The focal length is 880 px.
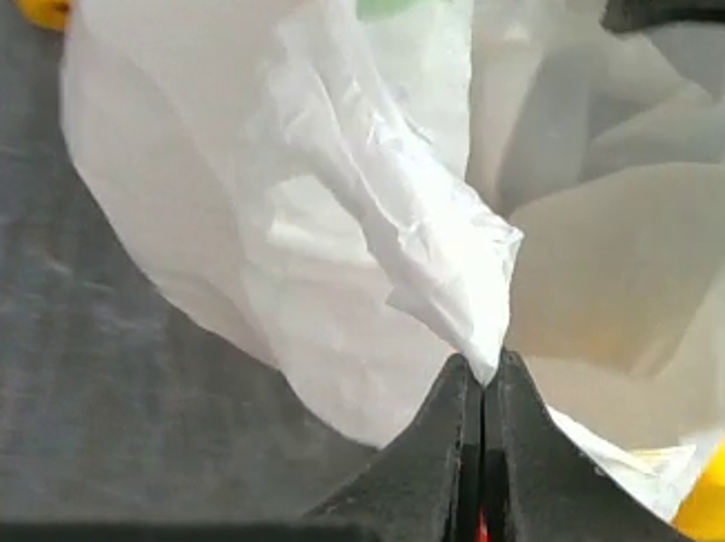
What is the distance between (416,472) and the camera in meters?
0.094

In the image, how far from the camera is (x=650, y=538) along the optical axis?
2.90 inches

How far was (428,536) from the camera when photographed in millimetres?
76

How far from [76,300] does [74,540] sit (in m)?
0.367

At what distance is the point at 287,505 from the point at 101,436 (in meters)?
0.082

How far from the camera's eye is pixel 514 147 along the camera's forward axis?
351 mm

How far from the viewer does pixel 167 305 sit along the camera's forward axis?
0.392 meters

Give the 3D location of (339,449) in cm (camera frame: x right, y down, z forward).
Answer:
(-0.9, 7.9, 39.5)

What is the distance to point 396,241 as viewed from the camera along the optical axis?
0.470 ft

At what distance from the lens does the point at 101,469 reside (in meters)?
0.377

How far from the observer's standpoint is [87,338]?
0.385 m

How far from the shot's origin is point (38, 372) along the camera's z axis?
14.96 inches

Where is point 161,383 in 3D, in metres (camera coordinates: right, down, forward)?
(-0.084, 0.048, 0.387)

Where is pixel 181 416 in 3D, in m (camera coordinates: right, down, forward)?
(-0.075, 0.062, 0.386)
